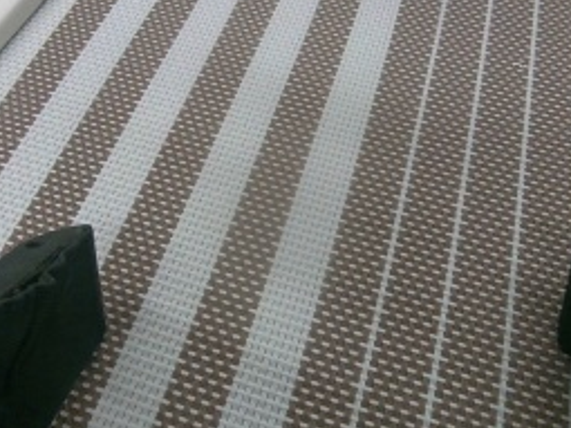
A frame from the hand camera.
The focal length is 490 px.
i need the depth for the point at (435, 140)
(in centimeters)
11.7
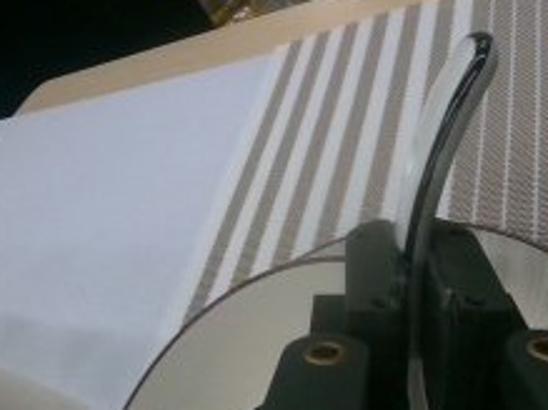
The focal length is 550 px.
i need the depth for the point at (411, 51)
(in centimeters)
31.8
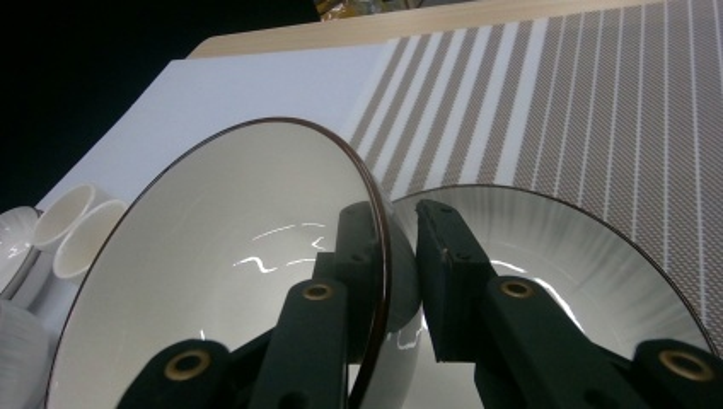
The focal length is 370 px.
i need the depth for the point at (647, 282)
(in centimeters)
14.9
